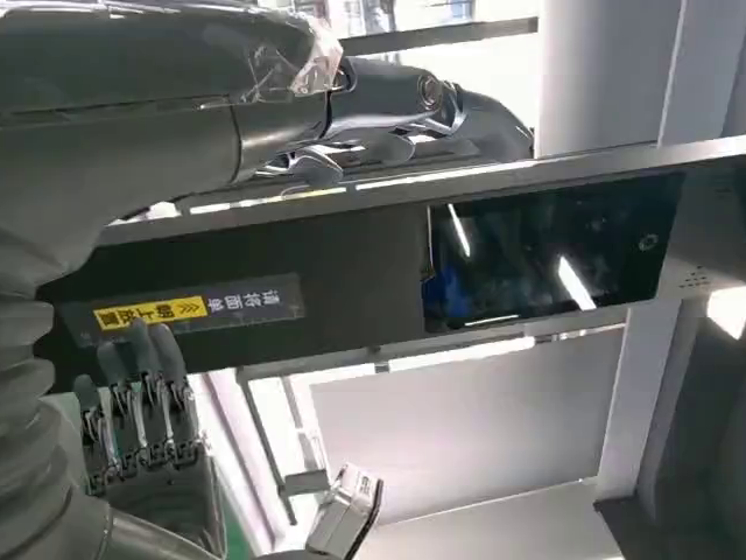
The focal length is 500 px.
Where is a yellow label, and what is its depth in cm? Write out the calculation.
Position in the image: (170, 309)
Edge pixels: (97, 320), (204, 305)
Apparent size = sqrt((204 - 97)^2 + (320 - 305)^2) = 108 px
Physical size: about 9.7 cm
Depth = focal length * physical size / apparent size = 500 * 9.7 / 108 = 44.9 cm
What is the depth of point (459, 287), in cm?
45.8
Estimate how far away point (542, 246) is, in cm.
44.0
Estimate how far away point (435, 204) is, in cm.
41.1
